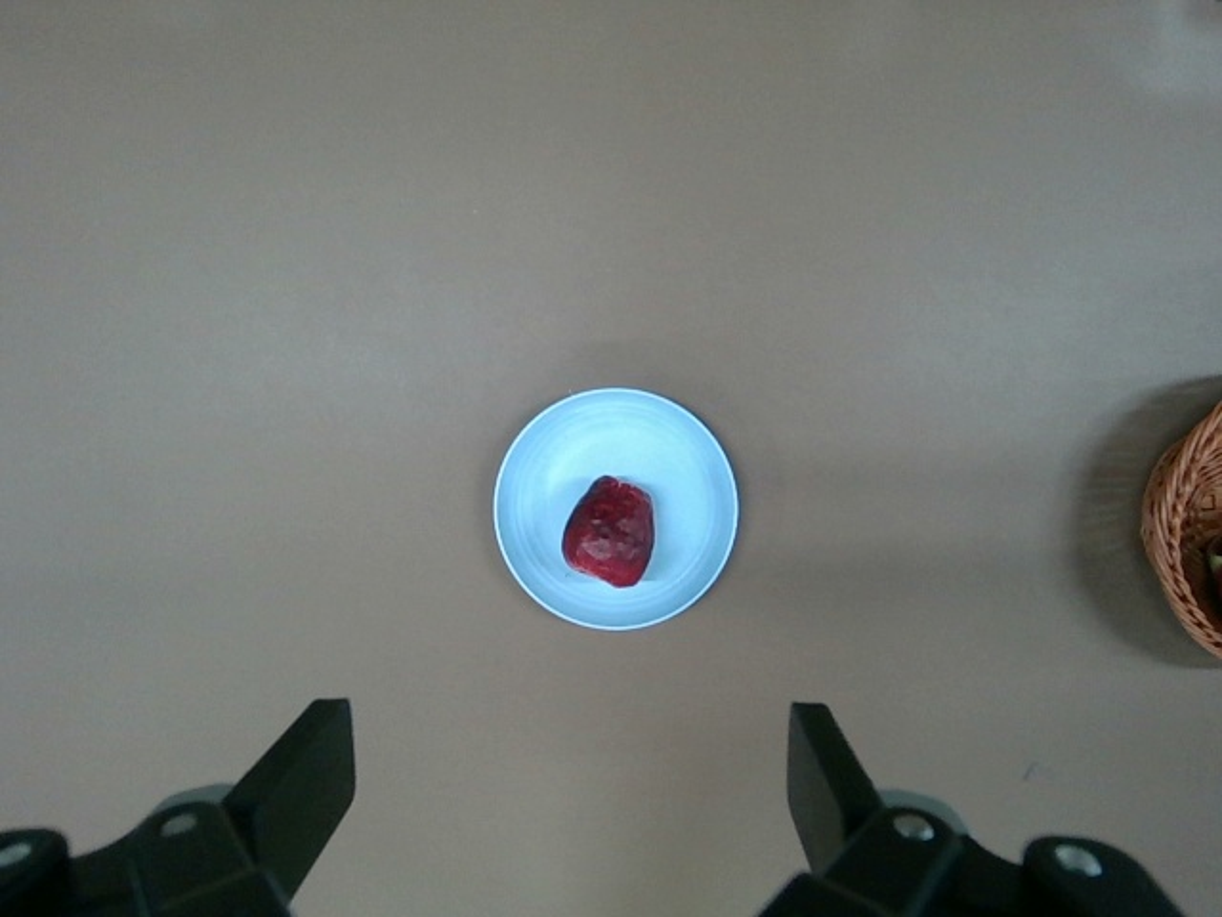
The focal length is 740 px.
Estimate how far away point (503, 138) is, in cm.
60.3
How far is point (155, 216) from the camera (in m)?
0.612
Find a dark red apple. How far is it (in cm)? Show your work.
Position in the image: (608, 533)
Endpoints: (593, 575), (632, 486)
Apparent size = √((632 - 593)² + (575 - 486)²) = 97 px
True size ≈ 7.8 cm
Depth = focal length · true size / apparent size = 740 · 7.8 / 97 = 59.5 cm
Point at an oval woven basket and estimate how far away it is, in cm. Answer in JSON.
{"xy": [1180, 507], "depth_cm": 55.3}
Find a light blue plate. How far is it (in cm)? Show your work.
Position in the image: (631, 434)
Endpoints: (495, 509), (737, 509)
Apparent size = 737 - 495 = 242 px
True size ≈ 19.8 cm
Depth = focal length · true size / apparent size = 740 · 19.8 / 242 = 60.5 cm
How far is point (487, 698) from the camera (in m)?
0.646
